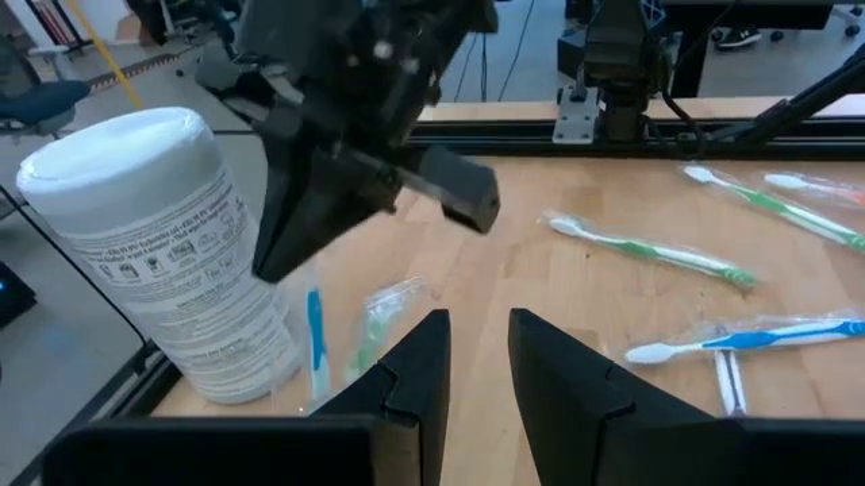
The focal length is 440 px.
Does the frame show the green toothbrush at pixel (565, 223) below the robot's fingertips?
No.

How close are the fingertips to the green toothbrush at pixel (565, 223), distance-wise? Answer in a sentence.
From the fingertips, the distance to the green toothbrush at pixel (565, 223) comes to 374 millimeters.

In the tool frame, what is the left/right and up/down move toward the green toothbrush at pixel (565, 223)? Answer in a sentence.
In gripper coordinates, pointing the fingers straight at the green toothbrush at pixel (565, 223) calls for a shift of 124 millimeters to the right and 78 millimeters down.

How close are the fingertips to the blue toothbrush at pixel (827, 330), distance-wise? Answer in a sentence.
From the fingertips, the distance to the blue toothbrush at pixel (827, 330) comes to 352 millimeters.

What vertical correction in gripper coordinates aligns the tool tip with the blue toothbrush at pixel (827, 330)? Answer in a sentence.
The up/down offset of the blue toothbrush at pixel (827, 330) from the tool axis, in the tool frame, is 111 millimeters down.

